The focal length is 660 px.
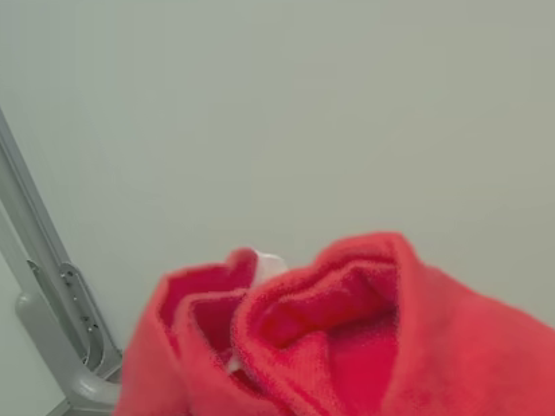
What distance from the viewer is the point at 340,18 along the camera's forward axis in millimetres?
738

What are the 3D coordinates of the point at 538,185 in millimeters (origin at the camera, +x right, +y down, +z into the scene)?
(286, -28, 701)

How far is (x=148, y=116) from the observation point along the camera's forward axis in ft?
2.96

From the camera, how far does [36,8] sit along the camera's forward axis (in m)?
0.91

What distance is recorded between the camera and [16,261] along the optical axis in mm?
964

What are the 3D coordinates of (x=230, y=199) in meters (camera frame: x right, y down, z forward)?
(-0.058, -0.009, 0.900)

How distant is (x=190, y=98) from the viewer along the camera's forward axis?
0.87 metres

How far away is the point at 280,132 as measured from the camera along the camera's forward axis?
0.83 meters

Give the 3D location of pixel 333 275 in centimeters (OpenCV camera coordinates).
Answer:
(0.8, 1.0, 9.5)

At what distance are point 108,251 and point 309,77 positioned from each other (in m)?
0.44

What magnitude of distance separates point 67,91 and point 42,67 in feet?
0.14

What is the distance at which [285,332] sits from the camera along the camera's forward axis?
95 millimetres

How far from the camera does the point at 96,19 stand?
0.88 meters

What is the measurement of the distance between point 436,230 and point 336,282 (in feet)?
2.33

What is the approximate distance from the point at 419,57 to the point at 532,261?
10.39 inches

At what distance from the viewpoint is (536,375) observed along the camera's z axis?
0.262 ft
